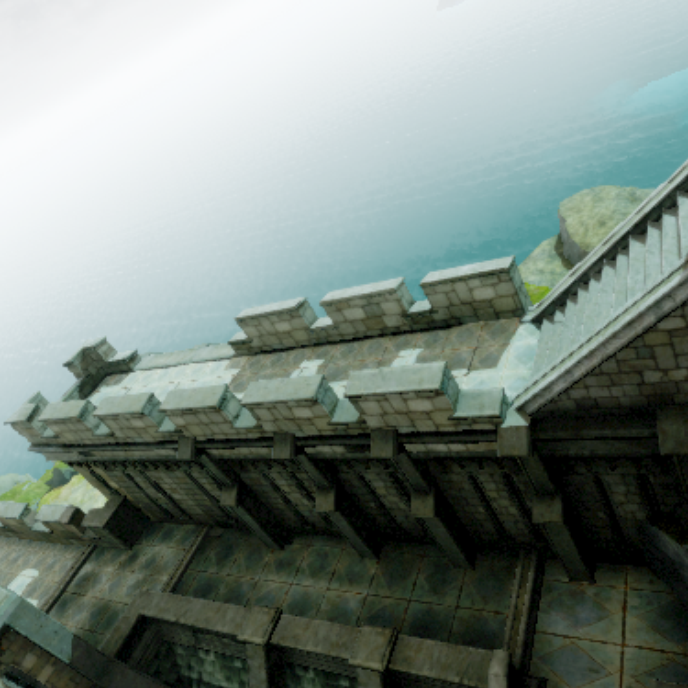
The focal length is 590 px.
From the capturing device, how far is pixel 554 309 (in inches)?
490

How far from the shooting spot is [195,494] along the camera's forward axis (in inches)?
766

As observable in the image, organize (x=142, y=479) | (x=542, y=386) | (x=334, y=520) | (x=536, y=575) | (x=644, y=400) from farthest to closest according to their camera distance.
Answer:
(x=142, y=479), (x=334, y=520), (x=536, y=575), (x=542, y=386), (x=644, y=400)

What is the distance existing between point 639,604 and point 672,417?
534 cm

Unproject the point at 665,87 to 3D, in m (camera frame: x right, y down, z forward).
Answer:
(40.97, -32.76, 70.36)

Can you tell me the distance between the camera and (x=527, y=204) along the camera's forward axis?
246 ft

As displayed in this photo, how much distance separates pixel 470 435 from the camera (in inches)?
447

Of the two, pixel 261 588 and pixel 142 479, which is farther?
pixel 142 479

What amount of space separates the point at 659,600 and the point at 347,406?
770 cm

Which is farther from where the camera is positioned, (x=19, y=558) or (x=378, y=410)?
(x=19, y=558)

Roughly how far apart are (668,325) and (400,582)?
1010 cm

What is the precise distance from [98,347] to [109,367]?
34.9 inches

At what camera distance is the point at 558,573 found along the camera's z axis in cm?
1364

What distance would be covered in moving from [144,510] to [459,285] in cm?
1532

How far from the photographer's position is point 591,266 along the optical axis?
451 inches

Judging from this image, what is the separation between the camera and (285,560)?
1800 centimetres

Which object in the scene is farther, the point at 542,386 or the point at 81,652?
the point at 81,652

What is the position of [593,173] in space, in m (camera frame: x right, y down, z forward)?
(31.58, -21.59, 70.87)

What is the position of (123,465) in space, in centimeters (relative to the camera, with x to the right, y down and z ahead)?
(-706, 387, 1986)

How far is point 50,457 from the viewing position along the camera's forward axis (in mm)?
21413

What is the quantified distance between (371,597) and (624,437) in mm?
8547

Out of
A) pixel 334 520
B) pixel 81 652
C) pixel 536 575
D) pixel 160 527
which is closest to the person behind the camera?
pixel 536 575

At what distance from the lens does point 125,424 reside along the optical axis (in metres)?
17.2
